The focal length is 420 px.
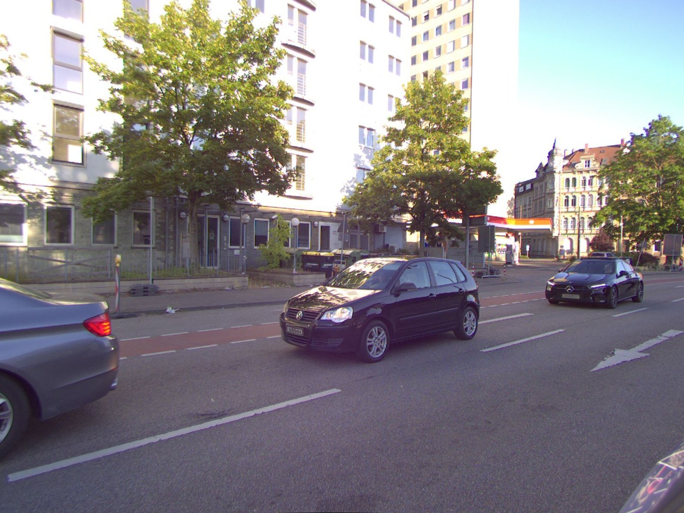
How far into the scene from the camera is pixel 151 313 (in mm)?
10708

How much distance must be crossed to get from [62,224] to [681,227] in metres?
57.5

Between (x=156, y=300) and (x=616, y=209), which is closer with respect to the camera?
(x=156, y=300)

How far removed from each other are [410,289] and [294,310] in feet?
5.85

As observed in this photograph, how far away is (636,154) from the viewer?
5030 centimetres

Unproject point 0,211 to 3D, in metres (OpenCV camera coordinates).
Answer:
(-12.70, -1.60, 15.43)

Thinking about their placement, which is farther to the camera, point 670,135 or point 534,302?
point 670,135

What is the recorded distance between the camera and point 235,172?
554 inches

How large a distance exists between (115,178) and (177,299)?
611cm

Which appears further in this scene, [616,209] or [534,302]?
[616,209]

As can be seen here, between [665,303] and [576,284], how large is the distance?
9.98ft

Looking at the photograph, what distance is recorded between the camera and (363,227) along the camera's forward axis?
24.0 meters

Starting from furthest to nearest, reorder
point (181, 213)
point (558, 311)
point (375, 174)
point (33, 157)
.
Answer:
point (375, 174) > point (181, 213) > point (33, 157) > point (558, 311)

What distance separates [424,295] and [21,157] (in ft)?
55.1

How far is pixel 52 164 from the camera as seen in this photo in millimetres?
16450

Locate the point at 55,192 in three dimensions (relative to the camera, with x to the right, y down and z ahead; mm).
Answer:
(-11296, -2435, 16427)

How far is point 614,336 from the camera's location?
7857 millimetres

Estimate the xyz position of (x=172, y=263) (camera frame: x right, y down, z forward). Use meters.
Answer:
(-7.04, 0.30, 17.38)

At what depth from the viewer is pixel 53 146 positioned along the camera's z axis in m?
18.9

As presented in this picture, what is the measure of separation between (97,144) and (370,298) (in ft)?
42.4

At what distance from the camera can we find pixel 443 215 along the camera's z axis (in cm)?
2644

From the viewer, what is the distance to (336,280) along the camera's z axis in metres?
7.21

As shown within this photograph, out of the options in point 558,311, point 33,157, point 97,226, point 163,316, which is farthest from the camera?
point 97,226
